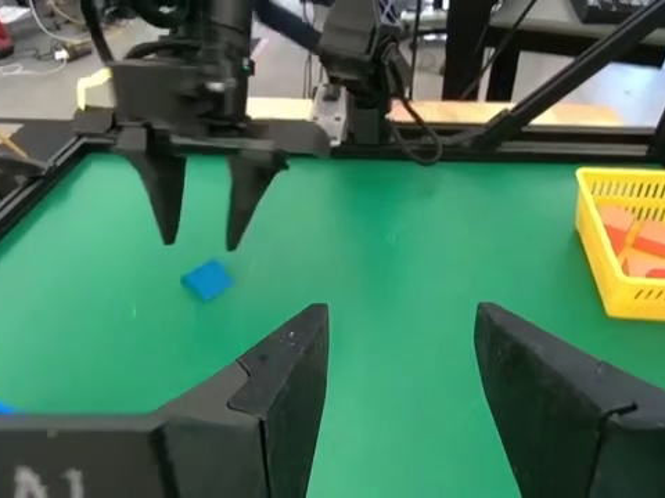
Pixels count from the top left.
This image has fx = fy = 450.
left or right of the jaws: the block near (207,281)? left
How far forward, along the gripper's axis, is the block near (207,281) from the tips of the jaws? 26.7 cm
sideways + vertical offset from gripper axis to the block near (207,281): 14.7 cm left, 10.3 cm down
